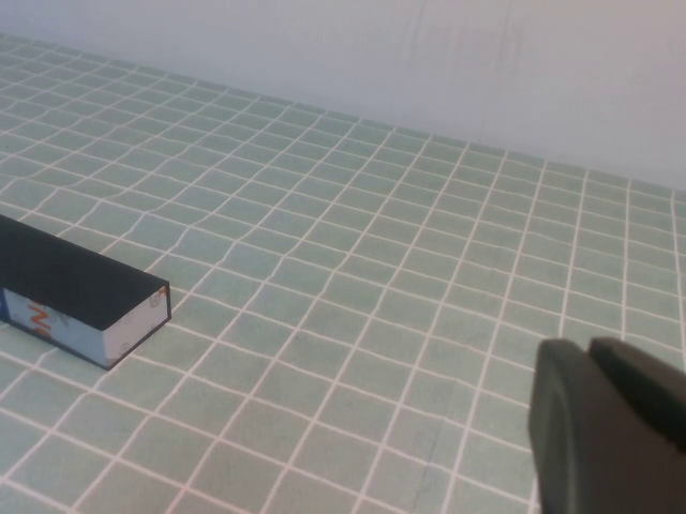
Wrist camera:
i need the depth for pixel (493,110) About 31.0 inches.
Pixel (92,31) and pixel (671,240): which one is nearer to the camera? Pixel (671,240).
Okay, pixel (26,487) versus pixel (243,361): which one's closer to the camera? Pixel (26,487).
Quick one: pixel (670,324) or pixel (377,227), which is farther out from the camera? Pixel (377,227).
